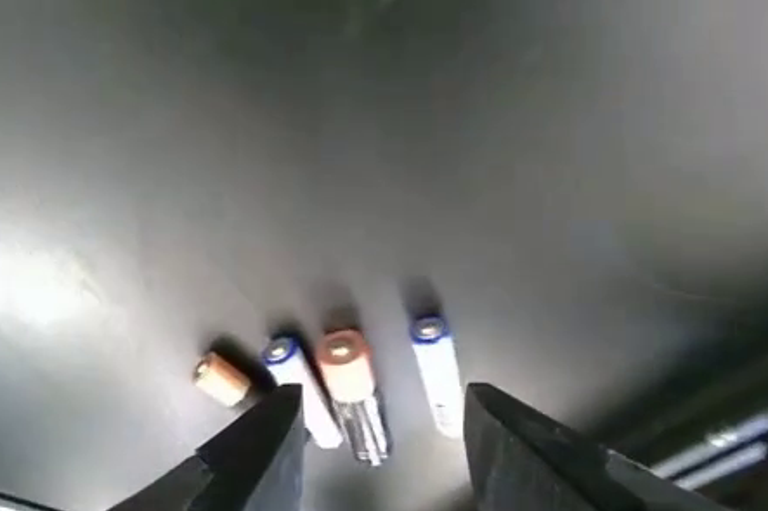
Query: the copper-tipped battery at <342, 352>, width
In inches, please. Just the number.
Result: 0.5
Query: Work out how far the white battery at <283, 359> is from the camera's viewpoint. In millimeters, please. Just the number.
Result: 152
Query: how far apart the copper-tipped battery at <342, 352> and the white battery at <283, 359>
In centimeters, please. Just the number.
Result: 1.6
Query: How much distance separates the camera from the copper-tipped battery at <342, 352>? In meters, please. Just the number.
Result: 0.153
